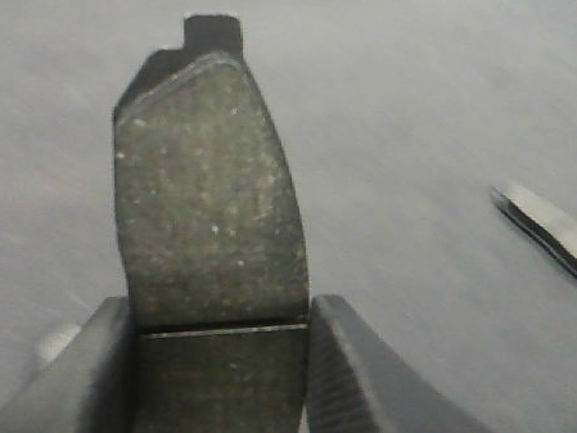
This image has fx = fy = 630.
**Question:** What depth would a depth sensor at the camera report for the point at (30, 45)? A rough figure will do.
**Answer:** It's roughly 54 centimetres from the lens.

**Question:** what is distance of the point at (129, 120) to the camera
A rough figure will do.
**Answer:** Around 10 centimetres.

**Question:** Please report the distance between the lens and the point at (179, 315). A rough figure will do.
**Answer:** It's roughly 11 centimetres from the lens.

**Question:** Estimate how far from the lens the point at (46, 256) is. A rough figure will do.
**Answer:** I'd estimate 39 centimetres.

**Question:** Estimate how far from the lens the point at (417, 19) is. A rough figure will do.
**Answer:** The point at (417, 19) sits about 76 centimetres away.

